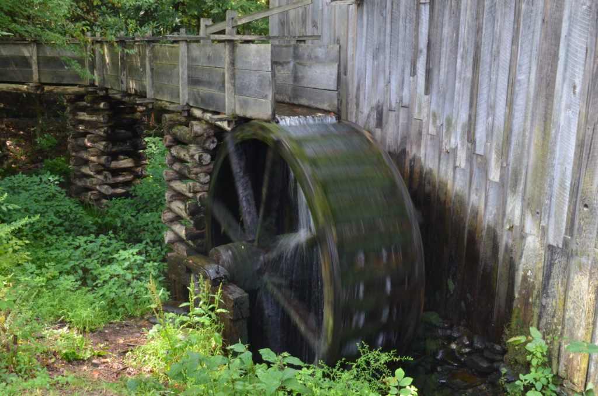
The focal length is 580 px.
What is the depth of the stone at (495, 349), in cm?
423.4
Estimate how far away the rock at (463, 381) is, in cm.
448.4
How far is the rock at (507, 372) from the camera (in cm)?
412.5
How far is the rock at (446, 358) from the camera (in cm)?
462.1
